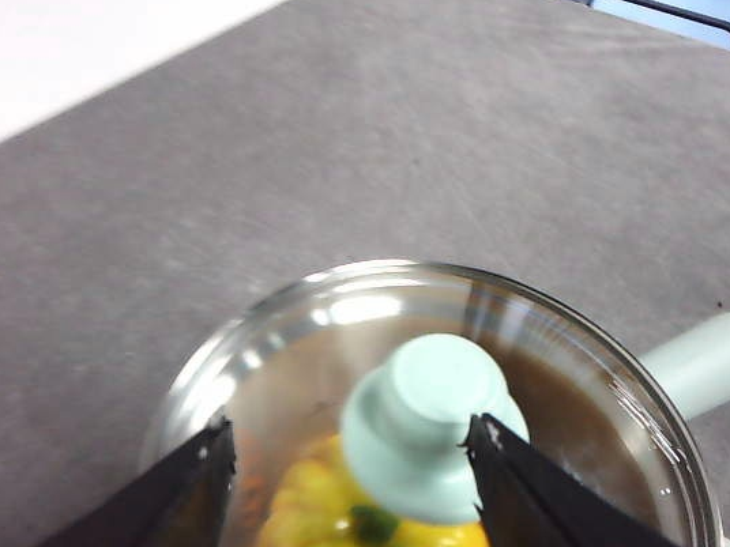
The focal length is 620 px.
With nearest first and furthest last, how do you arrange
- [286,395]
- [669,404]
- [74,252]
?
[669,404] < [286,395] < [74,252]

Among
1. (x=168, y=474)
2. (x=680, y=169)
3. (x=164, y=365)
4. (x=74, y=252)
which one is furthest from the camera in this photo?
(x=680, y=169)

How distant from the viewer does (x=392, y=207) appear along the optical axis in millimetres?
482

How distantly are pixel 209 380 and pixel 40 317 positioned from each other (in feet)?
0.821

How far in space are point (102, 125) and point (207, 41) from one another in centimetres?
17.4

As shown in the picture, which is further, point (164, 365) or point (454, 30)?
point (454, 30)

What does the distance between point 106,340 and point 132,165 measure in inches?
7.16

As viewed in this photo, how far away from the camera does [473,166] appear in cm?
52.2

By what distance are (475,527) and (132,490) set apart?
153 mm

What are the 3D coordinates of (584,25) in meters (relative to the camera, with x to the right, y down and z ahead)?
(0.245, -0.278, 0.707)

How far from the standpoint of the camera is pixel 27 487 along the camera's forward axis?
317 millimetres

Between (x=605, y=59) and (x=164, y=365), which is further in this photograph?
(x=605, y=59)

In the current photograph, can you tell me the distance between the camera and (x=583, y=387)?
215mm

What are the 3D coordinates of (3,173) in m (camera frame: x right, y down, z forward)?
(-0.289, -0.080, 0.493)

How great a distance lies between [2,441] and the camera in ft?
1.097

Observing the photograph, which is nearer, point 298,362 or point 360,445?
point 360,445

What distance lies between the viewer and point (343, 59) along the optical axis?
64.0 centimetres

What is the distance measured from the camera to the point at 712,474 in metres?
0.338

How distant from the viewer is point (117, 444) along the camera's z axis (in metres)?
0.336

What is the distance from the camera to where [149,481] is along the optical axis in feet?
0.308

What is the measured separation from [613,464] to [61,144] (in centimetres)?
49.3

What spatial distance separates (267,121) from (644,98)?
1.171ft

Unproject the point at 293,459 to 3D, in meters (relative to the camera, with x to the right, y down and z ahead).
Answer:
(-0.026, 0.067, 0.220)
